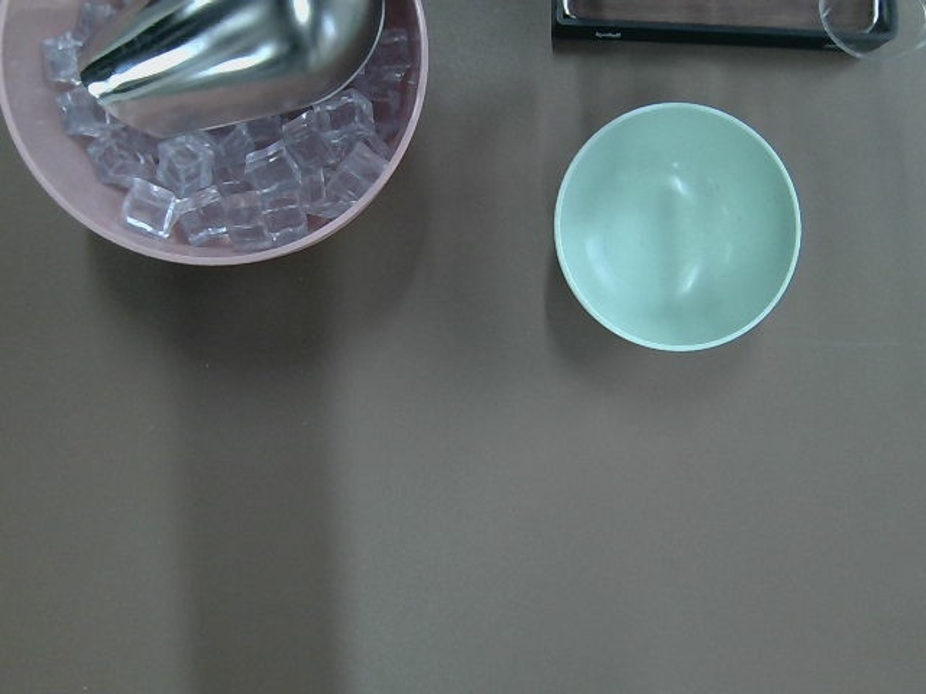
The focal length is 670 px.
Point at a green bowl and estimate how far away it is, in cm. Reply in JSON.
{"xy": [680, 213], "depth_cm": 41.1}
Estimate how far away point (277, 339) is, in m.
0.404
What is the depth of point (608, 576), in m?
0.410
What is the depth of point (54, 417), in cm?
39.5
